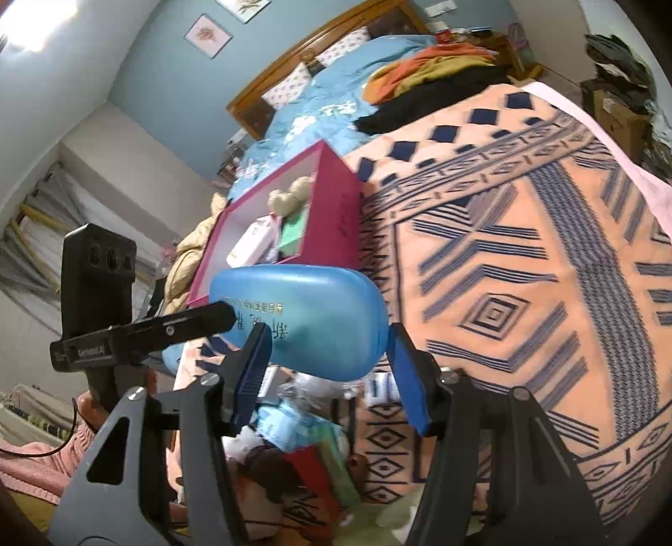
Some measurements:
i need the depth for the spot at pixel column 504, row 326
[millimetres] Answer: Roughly 195 millimetres.
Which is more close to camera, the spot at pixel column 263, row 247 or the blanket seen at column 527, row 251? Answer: It looks like the blanket seen at column 527, row 251 is nearer.
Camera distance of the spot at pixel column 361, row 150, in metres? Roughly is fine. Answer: I'd say 0.51 metres.
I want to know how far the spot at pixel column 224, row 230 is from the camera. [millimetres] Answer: 518 millimetres, roughly.
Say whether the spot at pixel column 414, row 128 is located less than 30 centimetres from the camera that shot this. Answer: no
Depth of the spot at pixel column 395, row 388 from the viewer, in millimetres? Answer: Roughly 223 millimetres from the viewpoint.
